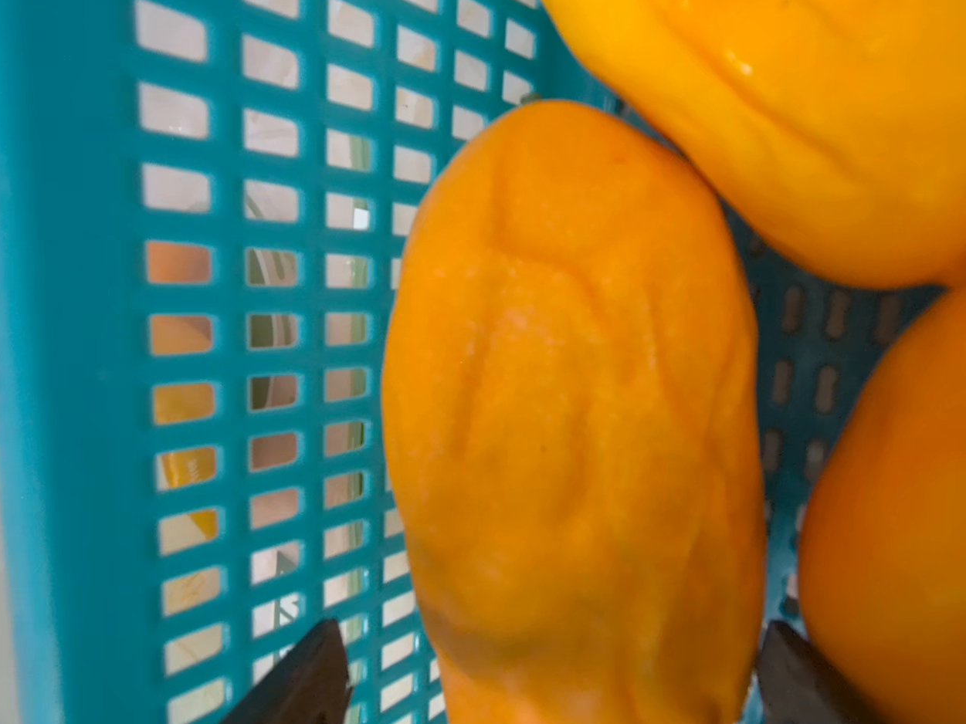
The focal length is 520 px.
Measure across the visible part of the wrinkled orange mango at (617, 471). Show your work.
True size ≈ 5.9 cm
Opposite edges: (390, 480), (760, 466)
Size in pixels = √((760 - 390)² + (480 - 466)²) = 370 px
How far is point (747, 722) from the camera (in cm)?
13.1
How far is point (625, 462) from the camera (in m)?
0.074
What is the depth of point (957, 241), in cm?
6.8
